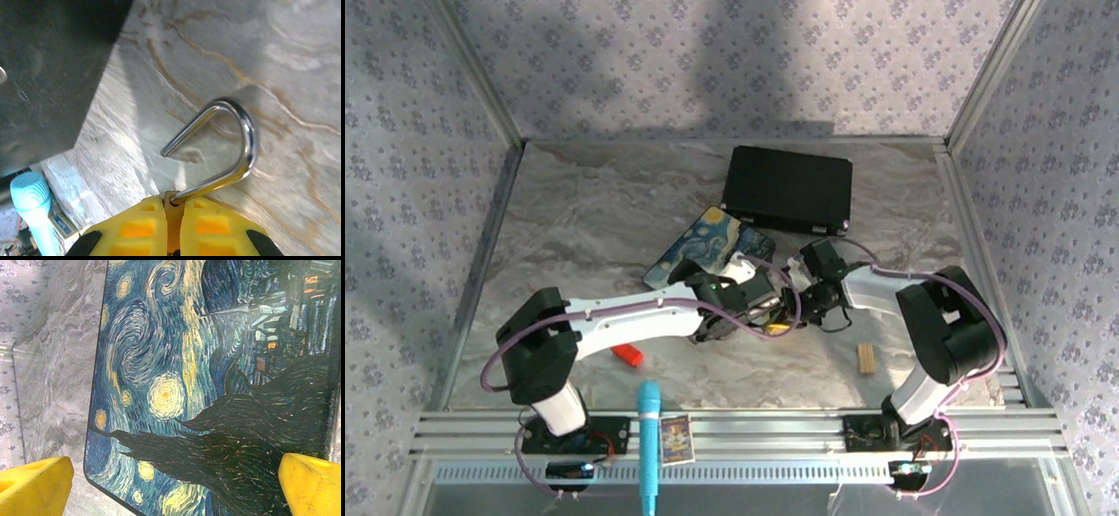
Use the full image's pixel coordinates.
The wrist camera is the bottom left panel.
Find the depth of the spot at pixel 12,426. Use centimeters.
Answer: ~55.3 centimeters
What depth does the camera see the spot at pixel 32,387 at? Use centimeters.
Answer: ~49.6 centimeters
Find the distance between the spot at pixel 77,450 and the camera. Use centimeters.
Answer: ~35.7 centimeters
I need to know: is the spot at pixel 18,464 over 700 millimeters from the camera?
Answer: no
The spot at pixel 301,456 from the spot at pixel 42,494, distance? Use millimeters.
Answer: ~100 millimeters
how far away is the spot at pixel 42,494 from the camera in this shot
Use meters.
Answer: ~0.073 meters
